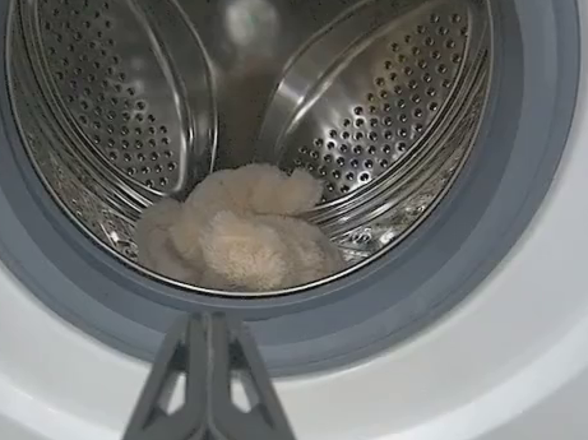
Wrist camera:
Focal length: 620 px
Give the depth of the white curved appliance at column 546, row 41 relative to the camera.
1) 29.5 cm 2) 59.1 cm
1

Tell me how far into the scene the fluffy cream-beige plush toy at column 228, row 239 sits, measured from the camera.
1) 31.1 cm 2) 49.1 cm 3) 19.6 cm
2

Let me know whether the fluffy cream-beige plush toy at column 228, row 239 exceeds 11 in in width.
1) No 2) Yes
1

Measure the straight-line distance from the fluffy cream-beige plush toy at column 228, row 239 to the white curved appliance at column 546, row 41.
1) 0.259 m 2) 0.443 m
1

